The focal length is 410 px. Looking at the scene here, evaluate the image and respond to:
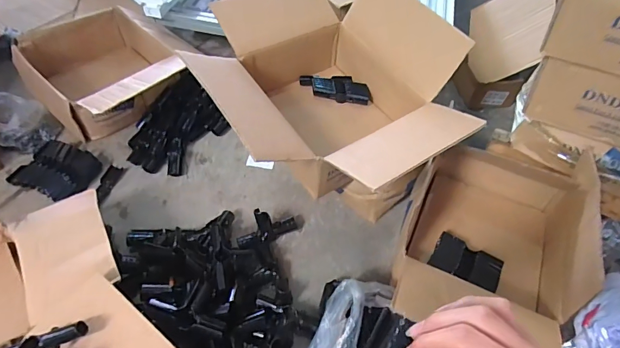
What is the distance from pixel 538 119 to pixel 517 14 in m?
0.50

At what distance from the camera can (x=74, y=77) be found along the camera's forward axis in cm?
114.3

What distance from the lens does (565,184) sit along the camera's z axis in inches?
29.28

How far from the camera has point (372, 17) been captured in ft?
2.76

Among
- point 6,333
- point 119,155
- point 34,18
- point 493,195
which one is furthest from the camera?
point 34,18

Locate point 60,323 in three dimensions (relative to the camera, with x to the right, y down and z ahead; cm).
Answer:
(-36.7, 22.1, 62.1)

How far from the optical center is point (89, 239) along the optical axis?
2.392ft

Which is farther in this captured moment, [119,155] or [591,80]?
[119,155]

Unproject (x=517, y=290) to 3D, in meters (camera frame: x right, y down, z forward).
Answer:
(0.397, 0.223, 0.763)

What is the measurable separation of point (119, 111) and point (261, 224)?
1.576ft

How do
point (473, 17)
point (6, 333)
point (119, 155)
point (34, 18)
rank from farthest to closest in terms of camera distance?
point (34, 18), point (473, 17), point (119, 155), point (6, 333)

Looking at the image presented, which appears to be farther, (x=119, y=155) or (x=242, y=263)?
(x=119, y=155)

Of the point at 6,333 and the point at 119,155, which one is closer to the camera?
the point at 6,333

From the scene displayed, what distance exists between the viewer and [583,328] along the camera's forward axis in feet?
2.29

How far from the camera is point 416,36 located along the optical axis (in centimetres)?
78.2

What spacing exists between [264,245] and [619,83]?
0.70m

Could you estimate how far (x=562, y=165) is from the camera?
785mm

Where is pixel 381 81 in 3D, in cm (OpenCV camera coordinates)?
(15.9, -20.6, 89.3)

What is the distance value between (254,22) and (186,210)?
439 millimetres

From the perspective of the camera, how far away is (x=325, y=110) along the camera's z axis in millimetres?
980

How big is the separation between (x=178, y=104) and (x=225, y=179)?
24.2 centimetres

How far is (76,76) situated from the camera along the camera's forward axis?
1146 millimetres

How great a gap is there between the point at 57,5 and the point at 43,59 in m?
0.49
